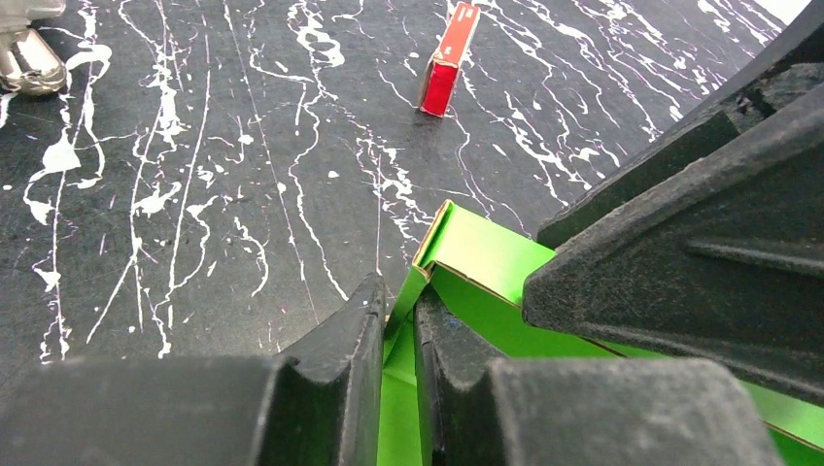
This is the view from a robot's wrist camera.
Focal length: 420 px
Prompt: Estimate the distance between the fingertips and the box located at (441, 72).
Response: Roughly 0.138 m.

